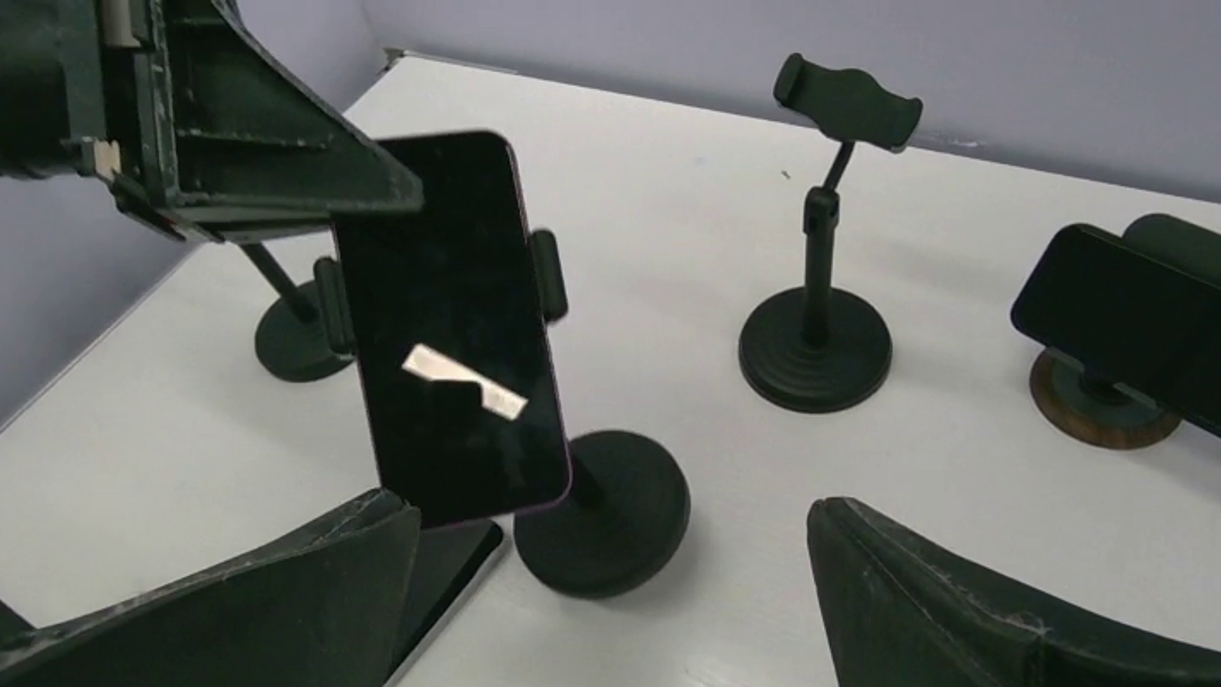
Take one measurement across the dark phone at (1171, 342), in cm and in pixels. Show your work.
True size ≈ 7.1 cm
Edge pixels: (1145, 395), (1203, 279)
Size in the image = √((1203 − 1145)² + (395 − 279)²) = 130 px
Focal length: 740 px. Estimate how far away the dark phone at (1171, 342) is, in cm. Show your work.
Depth = focal length × true size ÷ size in the image = 740 × 7.1 ÷ 130 = 40.4 cm
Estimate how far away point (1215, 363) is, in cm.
40.2
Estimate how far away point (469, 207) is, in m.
0.280
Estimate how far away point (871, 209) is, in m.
0.636
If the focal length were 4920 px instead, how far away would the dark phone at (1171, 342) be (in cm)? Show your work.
Depth = focal length × true size ÷ size in the image = 4920 × 7.1 ÷ 130 = 268.7 cm
